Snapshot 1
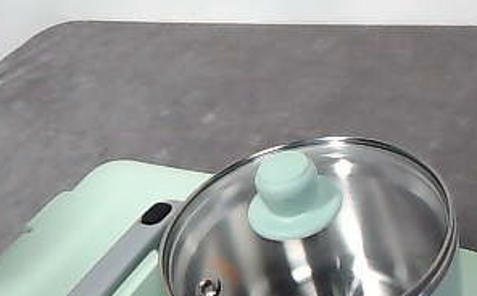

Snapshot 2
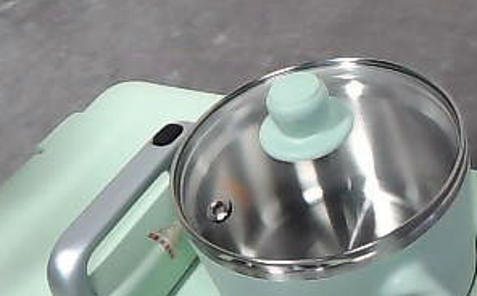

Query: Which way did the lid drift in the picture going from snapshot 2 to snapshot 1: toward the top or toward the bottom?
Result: toward the bottom
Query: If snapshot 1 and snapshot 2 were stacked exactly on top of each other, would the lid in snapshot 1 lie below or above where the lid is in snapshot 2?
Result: below
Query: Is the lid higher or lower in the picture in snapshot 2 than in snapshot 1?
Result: higher
